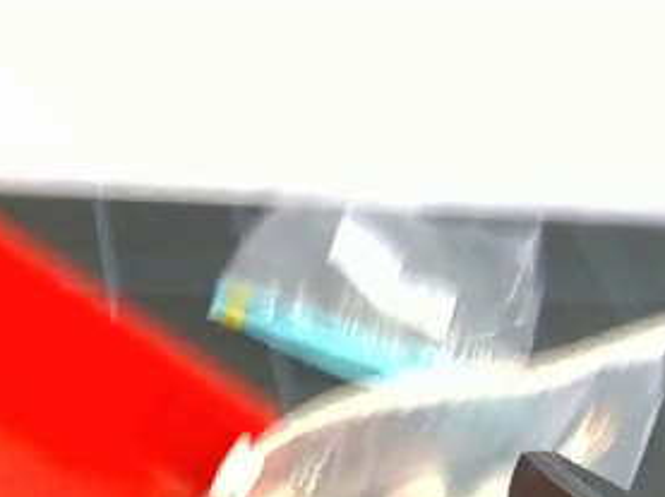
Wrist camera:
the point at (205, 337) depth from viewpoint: 61.5 cm
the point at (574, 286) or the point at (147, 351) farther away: the point at (574, 286)
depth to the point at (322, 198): 72.9 cm
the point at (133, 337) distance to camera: 49.1 cm
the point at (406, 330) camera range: 65.5 cm
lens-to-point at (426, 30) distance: 67.8 cm
